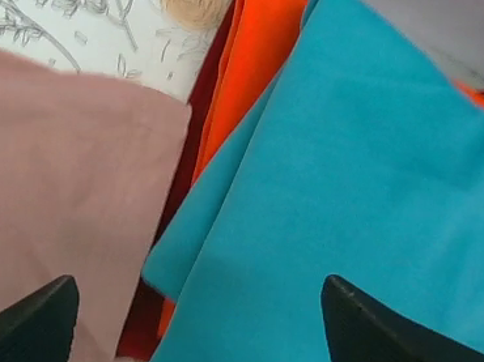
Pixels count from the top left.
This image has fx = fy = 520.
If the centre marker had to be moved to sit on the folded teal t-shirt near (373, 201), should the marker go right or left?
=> Right.
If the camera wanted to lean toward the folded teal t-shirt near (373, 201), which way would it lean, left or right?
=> Right.
